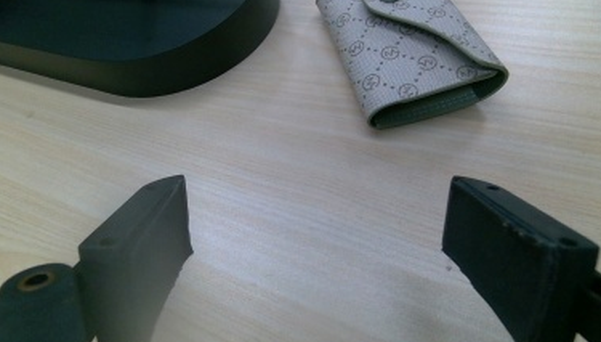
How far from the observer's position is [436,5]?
17.7cm

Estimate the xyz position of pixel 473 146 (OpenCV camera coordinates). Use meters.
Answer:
(0.079, -0.011, 0.163)

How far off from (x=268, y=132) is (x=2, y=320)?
14.3 cm

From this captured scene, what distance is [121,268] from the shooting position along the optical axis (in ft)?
0.203

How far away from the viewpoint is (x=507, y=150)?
0.523ft

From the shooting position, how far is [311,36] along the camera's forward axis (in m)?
0.218

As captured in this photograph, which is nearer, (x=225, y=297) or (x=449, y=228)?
(x=449, y=228)

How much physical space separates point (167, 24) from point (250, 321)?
20.9cm

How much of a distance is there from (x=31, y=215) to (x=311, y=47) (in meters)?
0.182

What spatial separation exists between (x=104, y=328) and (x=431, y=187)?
133 millimetres

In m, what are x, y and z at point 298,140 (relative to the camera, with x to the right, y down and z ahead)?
(-0.001, -0.015, 0.178)

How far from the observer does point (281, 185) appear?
6.52 inches

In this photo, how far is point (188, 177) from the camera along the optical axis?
17.5 centimetres

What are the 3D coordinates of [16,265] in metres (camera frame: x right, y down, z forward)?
(-0.138, 0.046, 0.162)

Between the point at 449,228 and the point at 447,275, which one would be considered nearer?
the point at 449,228

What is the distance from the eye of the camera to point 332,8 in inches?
7.85

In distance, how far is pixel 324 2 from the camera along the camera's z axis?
20.7 cm

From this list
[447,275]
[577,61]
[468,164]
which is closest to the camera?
[447,275]

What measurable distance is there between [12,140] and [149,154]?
10.1 cm

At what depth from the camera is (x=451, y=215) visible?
9.7cm

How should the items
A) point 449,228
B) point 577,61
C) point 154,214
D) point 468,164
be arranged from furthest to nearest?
1. point 577,61
2. point 468,164
3. point 449,228
4. point 154,214

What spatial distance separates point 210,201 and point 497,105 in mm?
146
